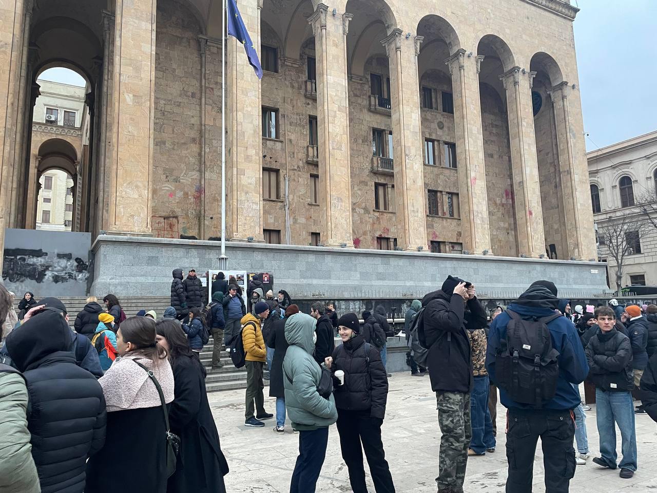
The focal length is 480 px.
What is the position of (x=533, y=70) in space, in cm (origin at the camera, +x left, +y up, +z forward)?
(-1255, 1079, 2967)

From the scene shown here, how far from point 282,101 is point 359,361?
23.3 m

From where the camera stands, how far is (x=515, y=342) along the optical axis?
4008mm

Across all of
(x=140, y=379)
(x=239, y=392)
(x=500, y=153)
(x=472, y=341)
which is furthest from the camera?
(x=500, y=153)

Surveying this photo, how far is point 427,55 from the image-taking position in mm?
29922

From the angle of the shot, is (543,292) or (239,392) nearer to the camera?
(543,292)

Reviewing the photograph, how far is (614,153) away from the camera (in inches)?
1758

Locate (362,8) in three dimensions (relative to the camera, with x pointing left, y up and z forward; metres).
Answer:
(-1.67, 11.83, 24.11)

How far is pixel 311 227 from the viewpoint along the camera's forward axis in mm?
25891

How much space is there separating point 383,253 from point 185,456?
708 inches

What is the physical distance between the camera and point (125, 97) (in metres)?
16.8

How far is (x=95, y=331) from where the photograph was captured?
314 inches

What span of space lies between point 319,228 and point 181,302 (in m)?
14.0

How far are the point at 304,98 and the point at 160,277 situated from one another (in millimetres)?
14550

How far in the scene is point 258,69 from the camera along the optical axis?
17641 mm

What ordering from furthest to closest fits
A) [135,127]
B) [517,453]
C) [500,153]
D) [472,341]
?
[500,153]
[135,127]
[472,341]
[517,453]

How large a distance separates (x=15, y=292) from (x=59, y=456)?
17.0 metres

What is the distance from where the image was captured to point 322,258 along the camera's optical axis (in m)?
19.8

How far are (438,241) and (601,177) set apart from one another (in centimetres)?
2575

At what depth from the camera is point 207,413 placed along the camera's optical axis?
11.8ft

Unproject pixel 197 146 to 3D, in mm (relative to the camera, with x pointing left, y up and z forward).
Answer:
(6351, 4854, 23578)

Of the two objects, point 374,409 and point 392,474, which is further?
point 392,474

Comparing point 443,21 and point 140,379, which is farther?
point 443,21
